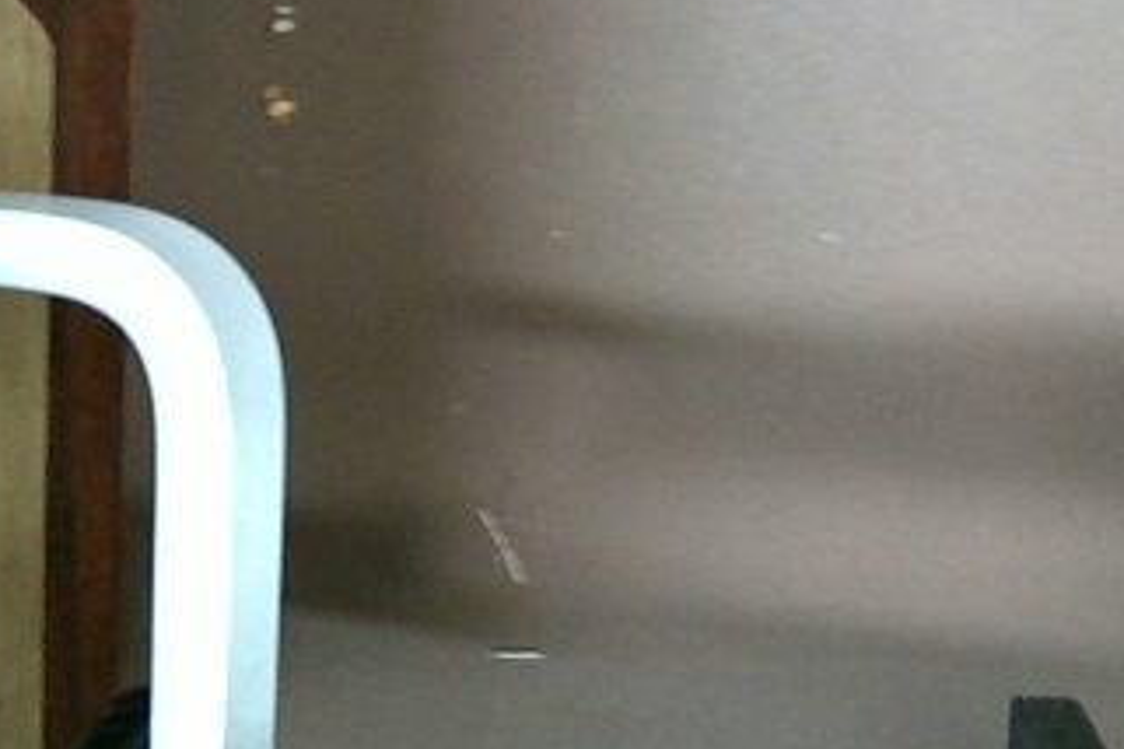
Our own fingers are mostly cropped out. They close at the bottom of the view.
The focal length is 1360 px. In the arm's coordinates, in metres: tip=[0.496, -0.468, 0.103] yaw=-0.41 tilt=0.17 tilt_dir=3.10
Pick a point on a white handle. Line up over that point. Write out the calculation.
White handle: at (145, 267)
Where the gripper would land: (736, 437)
Error right in the image: about -0.036 m
Error up in the image: about 0.063 m
Image right, in the arm's axes = (cos(yaw), sin(yaw)) = (cos(-0.41), sin(-0.41)) = (0.917, -0.399)
Image up, in the arm's axes = (-sin(yaw), cos(yaw)) = (0.399, 0.917)
Move = error right * image right + error up * image up = -0.036 * (0.917, -0.399) + 0.063 * (0.399, 0.917) = (-0.008, 0.072) m
Goal = tip + move = (0.496, -0.468) + (-0.008, 0.072) = (0.488, -0.396) m
Distance to move = sqrt((-0.008)^2 + 0.072^2) = 0.072 m
Lined up to begin with (within 0.02 m)? 0.072 >= 0.02, so no
